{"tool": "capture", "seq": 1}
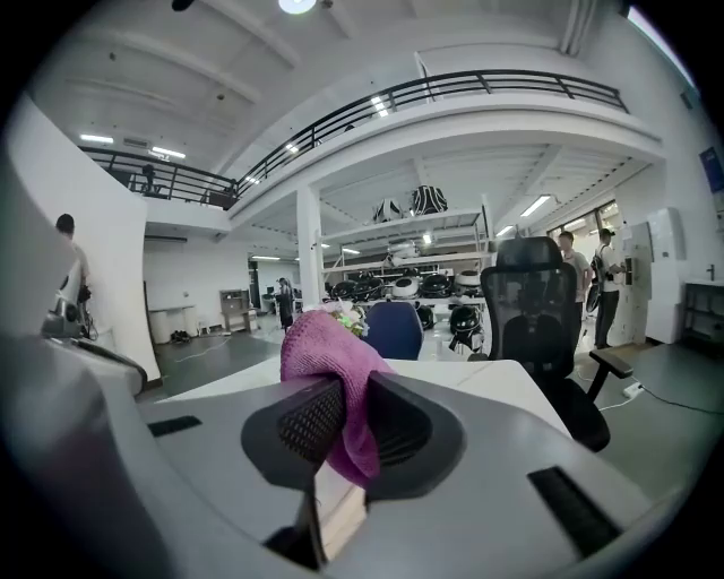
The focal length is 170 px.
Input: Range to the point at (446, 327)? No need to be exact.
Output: ~1.8 metres
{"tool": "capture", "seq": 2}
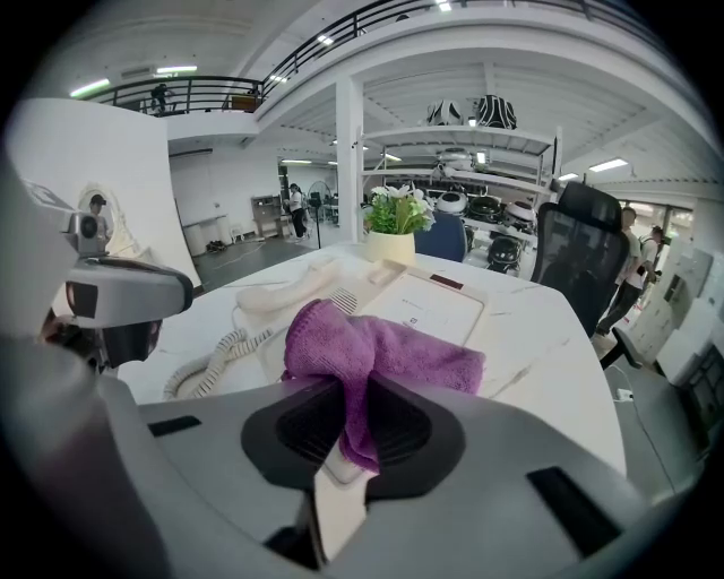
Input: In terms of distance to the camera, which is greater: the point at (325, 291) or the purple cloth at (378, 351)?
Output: the point at (325, 291)
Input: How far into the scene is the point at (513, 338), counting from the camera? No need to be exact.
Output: ~0.2 metres
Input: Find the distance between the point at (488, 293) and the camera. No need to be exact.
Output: ~0.3 metres
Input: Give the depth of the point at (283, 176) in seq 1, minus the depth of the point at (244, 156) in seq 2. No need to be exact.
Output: -1.2 metres
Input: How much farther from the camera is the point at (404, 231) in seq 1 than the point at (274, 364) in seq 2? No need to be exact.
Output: 1.8 metres
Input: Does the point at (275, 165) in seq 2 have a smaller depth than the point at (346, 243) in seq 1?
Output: no
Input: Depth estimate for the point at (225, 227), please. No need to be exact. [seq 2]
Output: ~3.5 metres
